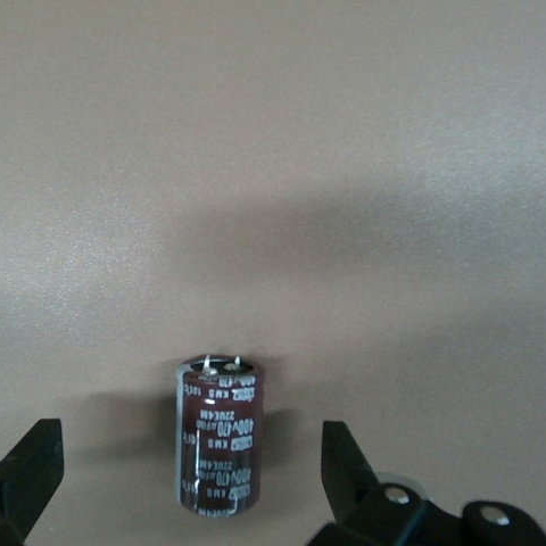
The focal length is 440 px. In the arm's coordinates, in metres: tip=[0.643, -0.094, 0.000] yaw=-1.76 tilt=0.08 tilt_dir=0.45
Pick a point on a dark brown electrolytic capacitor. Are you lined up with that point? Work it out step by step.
Dark brown electrolytic capacitor: pixel (218, 439)
Going straight down, the gripper lands at: (192, 444)
Offset right in the image ≈ 0.011 m
Offset up in the image ≈ 0.011 m
Image right, in the arm's axes = (cos(yaw), sin(yaw)) = (cos(-1.76), sin(-1.76)) = (-0.188, -0.982)
Image up, in the arm's axes = (-sin(yaw), cos(yaw)) = (0.982, -0.188)
Move = offset right × image right + offset up × image up = 0.011 × (-0.188, -0.982) + 0.011 × (0.982, -0.188) = (0.009, -0.013) m
New position = tip + move = (0.643, -0.094) + (0.009, -0.013) = (0.652, -0.107) m
Length of the move = √(0.009² + (-0.013)²) = 0.016 m
Lined up (within 0.02 m)? 0.016 < 0.02, so yes
